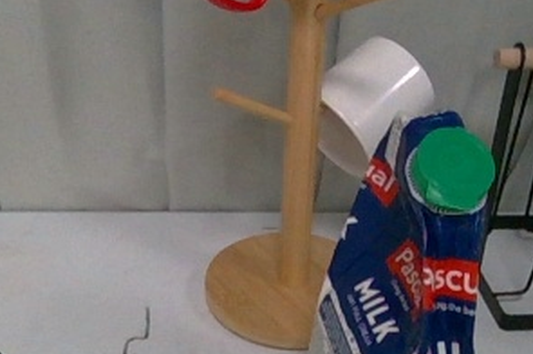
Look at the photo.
A gripper closing on the green cap needs an opening of about 0.03 m.
